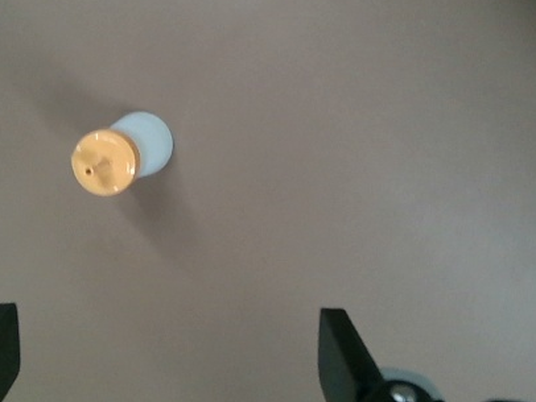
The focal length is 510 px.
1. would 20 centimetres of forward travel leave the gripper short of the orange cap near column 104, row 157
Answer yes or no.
yes
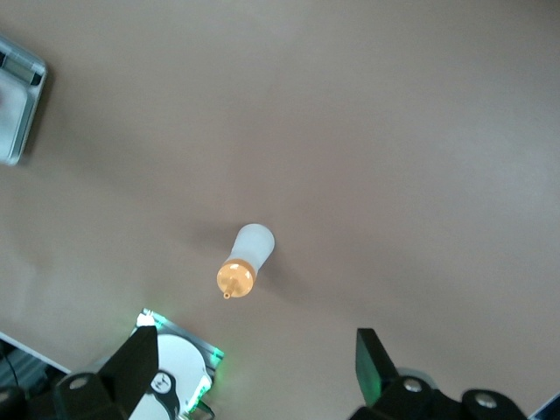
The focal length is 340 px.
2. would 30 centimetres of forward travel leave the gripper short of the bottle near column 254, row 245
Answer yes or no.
yes
